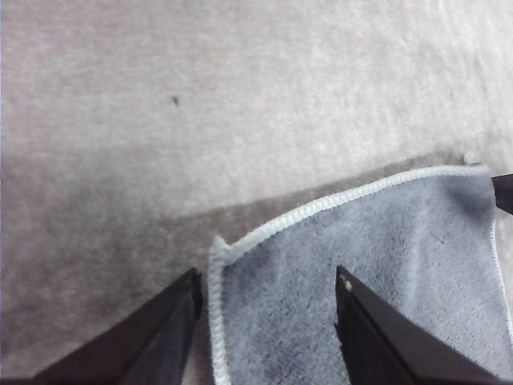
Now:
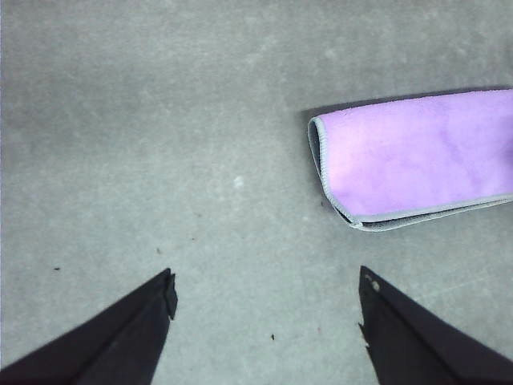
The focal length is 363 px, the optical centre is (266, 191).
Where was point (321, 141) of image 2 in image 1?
out of view
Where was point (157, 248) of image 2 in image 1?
out of view
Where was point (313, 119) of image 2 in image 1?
out of view
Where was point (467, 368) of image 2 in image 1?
on the gripper
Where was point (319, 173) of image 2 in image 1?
out of view
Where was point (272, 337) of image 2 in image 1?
out of view
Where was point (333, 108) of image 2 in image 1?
out of view
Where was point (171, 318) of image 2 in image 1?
on the gripper
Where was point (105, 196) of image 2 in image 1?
out of view
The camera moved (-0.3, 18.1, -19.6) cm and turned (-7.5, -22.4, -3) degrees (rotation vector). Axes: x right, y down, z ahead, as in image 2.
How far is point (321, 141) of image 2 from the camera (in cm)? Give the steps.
In image 1: out of view, so can't triangulate
Depth ≈ 31.1 cm
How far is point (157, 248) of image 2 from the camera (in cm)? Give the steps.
In image 1: out of view, so can't triangulate
Depth ≈ 29.7 cm
